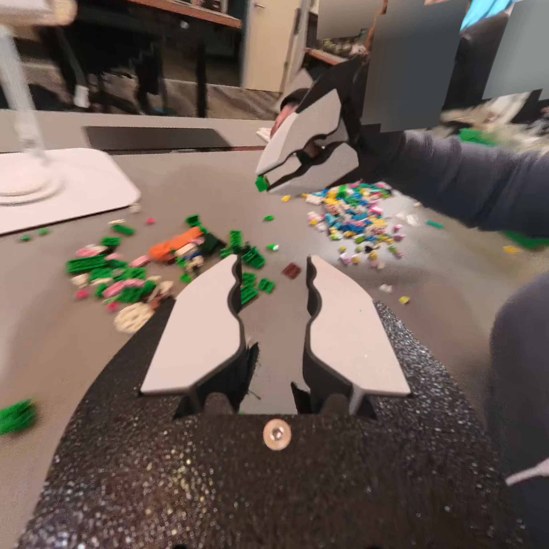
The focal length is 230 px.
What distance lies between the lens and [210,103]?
287.7cm

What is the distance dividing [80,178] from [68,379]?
280mm

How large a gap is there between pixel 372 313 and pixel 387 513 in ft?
0.19

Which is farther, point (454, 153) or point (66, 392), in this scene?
point (454, 153)

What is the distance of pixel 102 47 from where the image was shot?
115.7 centimetres

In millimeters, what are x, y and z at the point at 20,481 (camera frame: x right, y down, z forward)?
(-149, 121, 135)

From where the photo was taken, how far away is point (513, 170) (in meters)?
0.26

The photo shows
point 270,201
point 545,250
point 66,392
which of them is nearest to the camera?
point 66,392

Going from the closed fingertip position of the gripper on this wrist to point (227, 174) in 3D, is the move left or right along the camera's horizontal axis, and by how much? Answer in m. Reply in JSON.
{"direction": "left", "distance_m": 0.086}

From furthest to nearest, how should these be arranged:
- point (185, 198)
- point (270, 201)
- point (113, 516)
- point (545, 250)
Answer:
point (545, 250) > point (270, 201) > point (185, 198) > point (113, 516)

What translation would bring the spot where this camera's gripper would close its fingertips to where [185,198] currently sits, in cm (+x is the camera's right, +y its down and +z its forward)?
(-13.5, -10.5, 20.3)

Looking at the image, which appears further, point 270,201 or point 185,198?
point 270,201

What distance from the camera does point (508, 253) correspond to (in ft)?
1.52

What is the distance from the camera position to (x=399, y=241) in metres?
0.40

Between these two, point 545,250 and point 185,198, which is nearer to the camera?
point 185,198

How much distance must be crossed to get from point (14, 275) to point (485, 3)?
22.112ft

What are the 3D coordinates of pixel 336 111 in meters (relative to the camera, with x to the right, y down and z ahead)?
(0.052, -0.139, 0.196)

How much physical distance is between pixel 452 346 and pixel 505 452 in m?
0.11

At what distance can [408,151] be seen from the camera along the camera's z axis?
0.27 meters

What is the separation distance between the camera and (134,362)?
6.8 cm

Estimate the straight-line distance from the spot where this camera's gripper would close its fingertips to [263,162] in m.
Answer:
0.10

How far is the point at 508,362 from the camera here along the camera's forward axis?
0.683ft

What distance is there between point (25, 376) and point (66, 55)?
1.97 meters

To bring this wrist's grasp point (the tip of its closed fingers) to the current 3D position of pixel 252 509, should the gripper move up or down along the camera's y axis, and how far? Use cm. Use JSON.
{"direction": "down", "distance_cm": 5.0}

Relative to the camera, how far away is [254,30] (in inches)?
126.46

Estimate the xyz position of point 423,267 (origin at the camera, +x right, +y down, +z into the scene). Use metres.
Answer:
(0.236, -0.011, 0.366)

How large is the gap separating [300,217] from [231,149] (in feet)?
0.83
